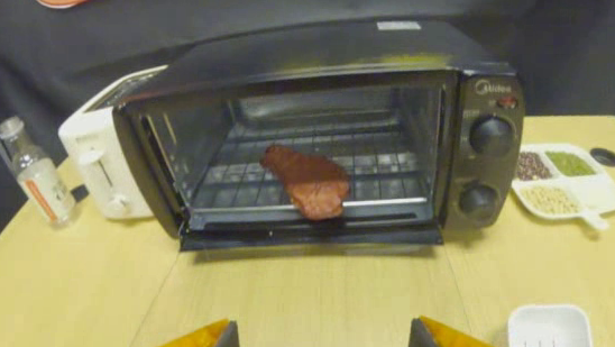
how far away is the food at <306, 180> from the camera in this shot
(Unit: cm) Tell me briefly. From the lens, the food at <306, 180> is about 35.2 cm away.
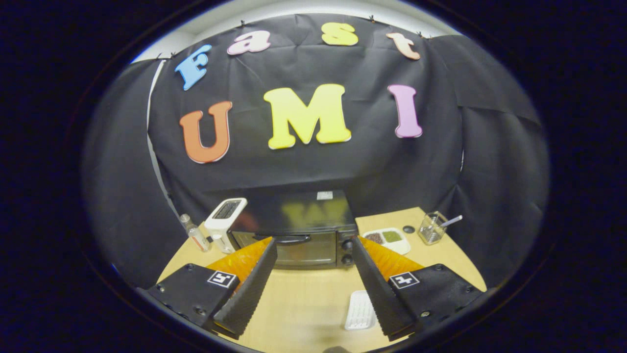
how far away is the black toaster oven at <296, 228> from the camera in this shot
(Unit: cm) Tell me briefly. From the lens, the black toaster oven at <296, 228> is about 34.7 cm away.
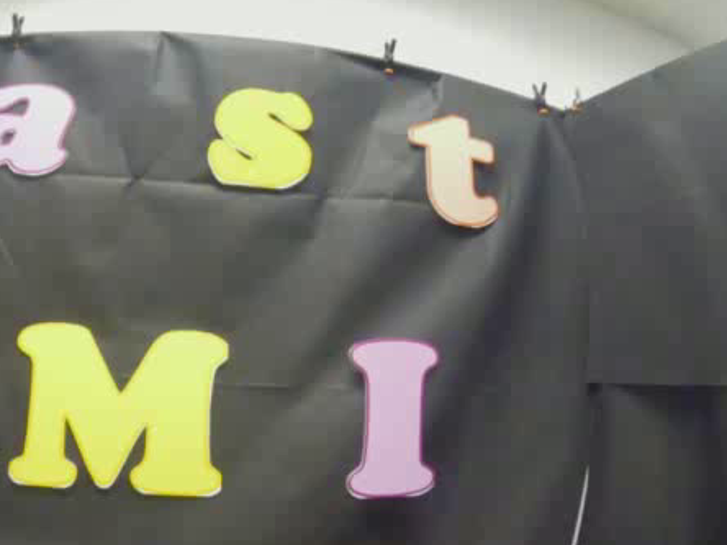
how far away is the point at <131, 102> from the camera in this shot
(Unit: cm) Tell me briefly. From the lens, the point at <131, 102> is about 88.1 cm away.
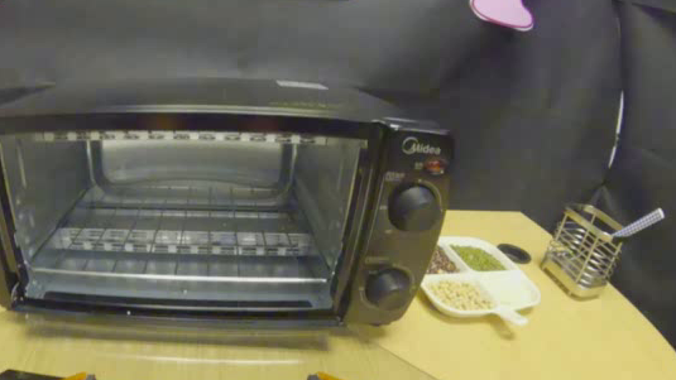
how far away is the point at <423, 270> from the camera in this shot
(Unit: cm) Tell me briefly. From the lens, the point at <423, 270> is about 30.7 cm away.
